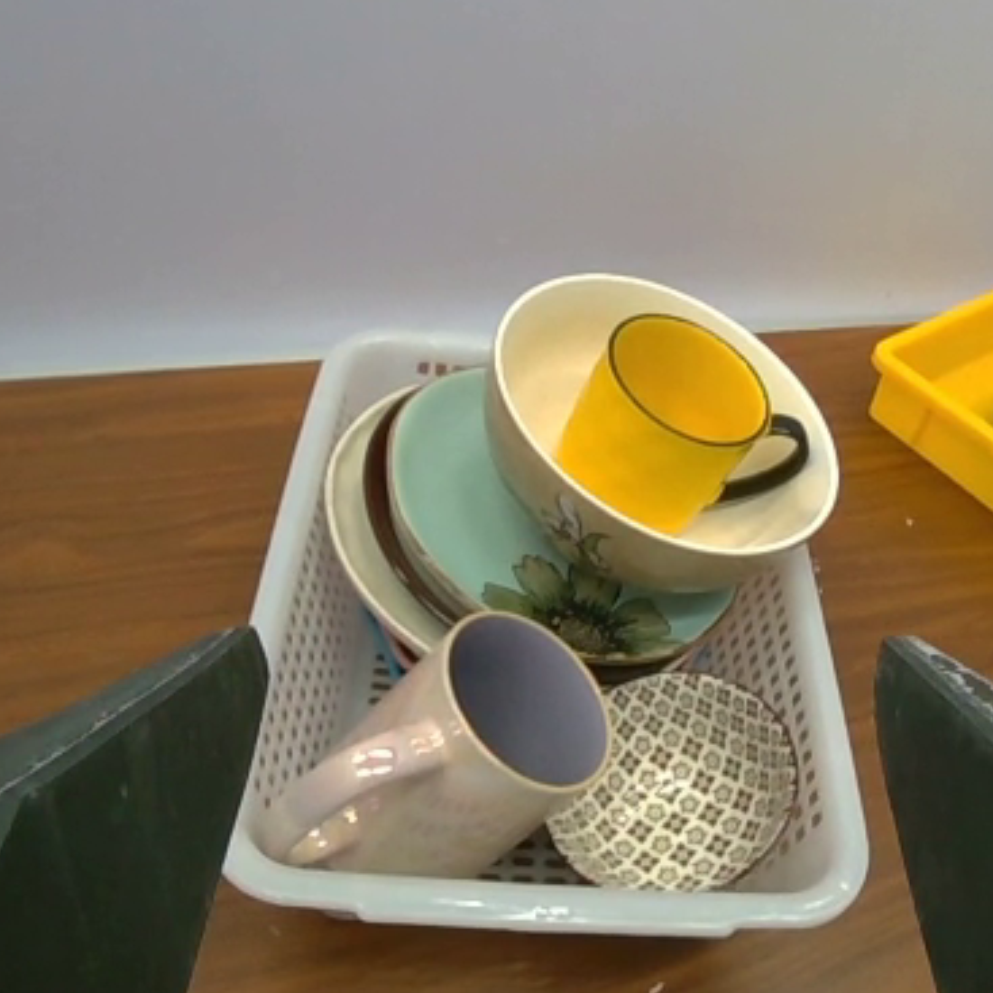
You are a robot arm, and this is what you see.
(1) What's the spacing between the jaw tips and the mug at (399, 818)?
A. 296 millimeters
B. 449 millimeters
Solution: A. 296 millimeters
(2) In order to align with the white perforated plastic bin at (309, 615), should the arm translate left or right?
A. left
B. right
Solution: A. left
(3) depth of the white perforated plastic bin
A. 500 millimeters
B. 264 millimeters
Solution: A. 500 millimeters
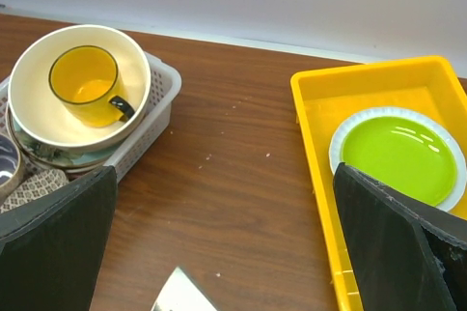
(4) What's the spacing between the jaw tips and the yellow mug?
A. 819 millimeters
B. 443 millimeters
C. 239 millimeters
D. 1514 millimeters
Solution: B. 443 millimeters
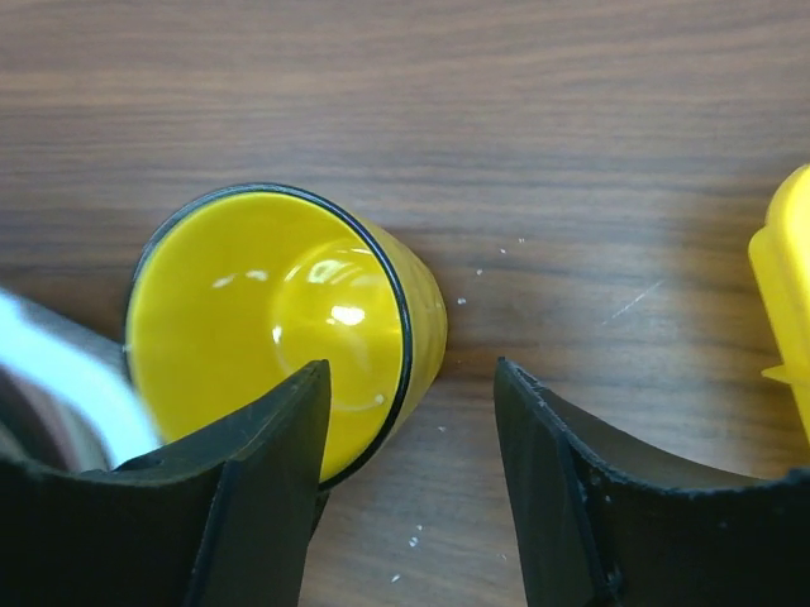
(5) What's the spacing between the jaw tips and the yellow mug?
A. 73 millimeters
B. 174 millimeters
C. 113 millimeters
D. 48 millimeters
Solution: A. 73 millimeters
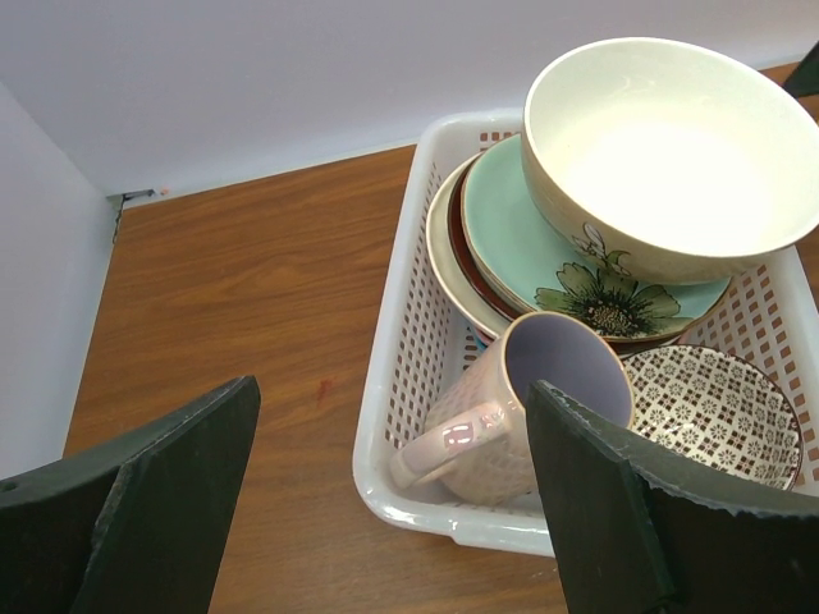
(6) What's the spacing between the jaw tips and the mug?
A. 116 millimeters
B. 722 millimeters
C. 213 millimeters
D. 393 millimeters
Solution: A. 116 millimeters
